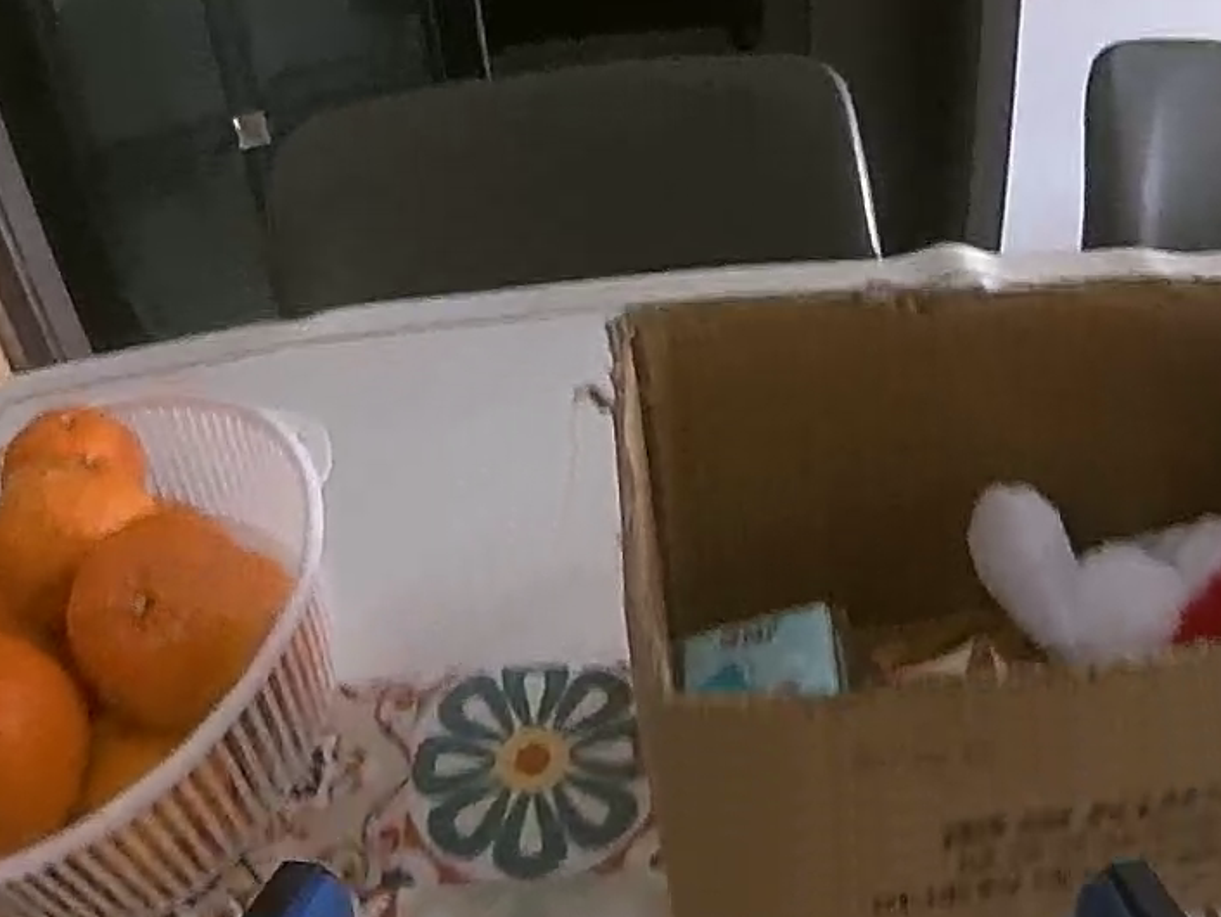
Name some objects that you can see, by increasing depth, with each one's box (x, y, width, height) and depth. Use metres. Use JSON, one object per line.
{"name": "orange fruit", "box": [66, 505, 228, 229], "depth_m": 0.293}
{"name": "orange fruit", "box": [80, 716, 100, 97], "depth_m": 0.304}
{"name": "light blue small box", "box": [680, 604, 164, 92], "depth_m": 0.349}
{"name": "orange fruit", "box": [2, 407, 147, 81], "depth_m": 0.401}
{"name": "dark gray chair", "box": [265, 55, 614, 260], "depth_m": 0.595}

